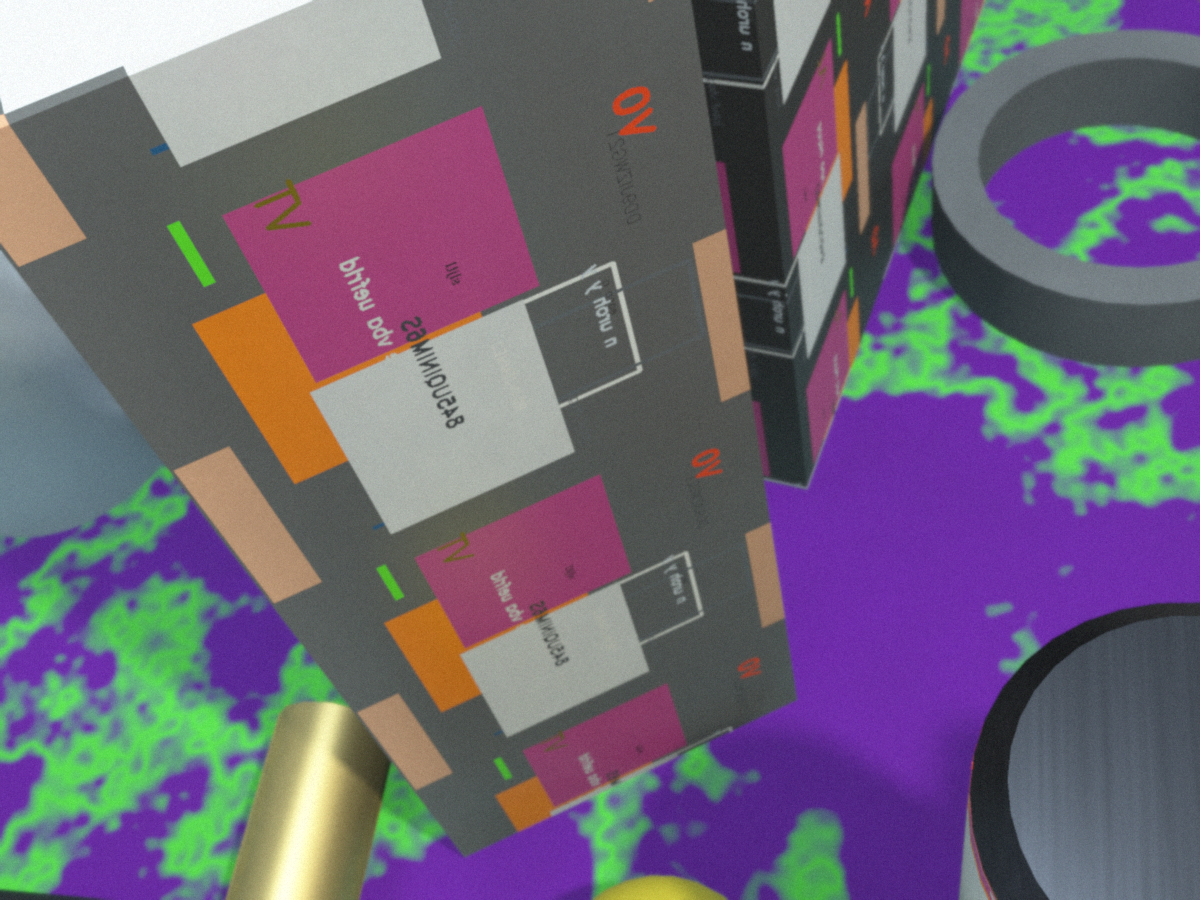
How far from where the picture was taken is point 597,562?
0.781 ft

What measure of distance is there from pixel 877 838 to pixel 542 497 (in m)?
0.123

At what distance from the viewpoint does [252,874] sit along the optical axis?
28.3 centimetres

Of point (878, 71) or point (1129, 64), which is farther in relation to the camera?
point (1129, 64)

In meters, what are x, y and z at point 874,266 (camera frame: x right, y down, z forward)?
(0.071, -0.048, 0.361)

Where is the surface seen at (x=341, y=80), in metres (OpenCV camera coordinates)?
(-0.028, -0.040, 0.150)

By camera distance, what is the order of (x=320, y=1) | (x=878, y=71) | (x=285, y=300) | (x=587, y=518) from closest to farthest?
1. (x=320, y=1)
2. (x=285, y=300)
3. (x=587, y=518)
4. (x=878, y=71)

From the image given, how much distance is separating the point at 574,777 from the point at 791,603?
0.068 m

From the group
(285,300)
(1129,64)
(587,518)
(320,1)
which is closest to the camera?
(320,1)

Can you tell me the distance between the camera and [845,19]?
282 mm

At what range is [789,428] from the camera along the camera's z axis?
1.060ft

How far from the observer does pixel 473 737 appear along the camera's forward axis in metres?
0.266

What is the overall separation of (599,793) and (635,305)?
5.81 inches

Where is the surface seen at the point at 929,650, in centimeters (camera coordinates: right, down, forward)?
(7.4, 4.5, 31.2)

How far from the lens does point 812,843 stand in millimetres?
292

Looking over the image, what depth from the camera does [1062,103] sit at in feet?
1.270

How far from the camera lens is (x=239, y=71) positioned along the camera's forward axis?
5.67 inches

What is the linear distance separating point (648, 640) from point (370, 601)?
0.065 metres

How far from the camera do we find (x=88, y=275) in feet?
0.509

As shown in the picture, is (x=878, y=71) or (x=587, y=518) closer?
(x=587, y=518)

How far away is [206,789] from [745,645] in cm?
13.5

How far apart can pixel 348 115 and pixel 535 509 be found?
83mm
